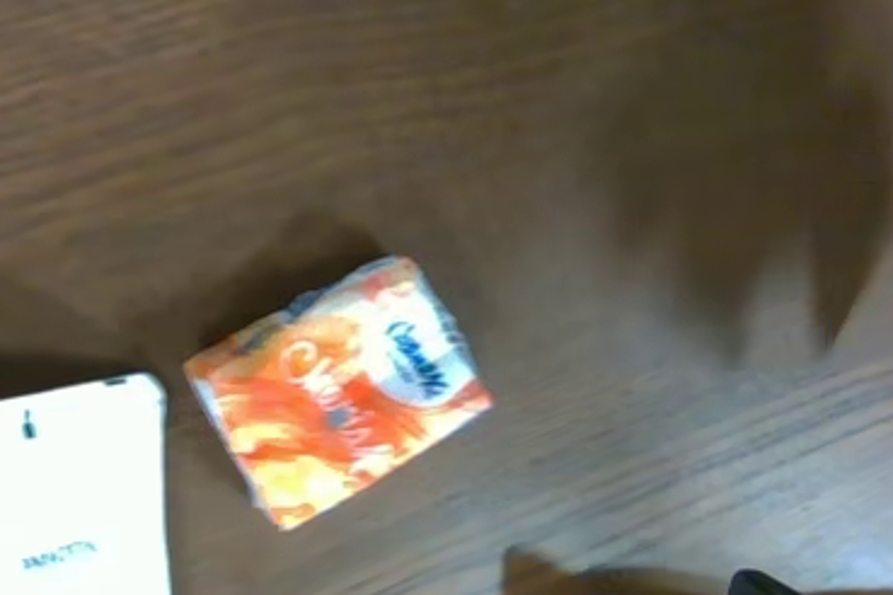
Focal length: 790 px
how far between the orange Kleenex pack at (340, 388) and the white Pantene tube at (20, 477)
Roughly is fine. My estimate is 9cm.
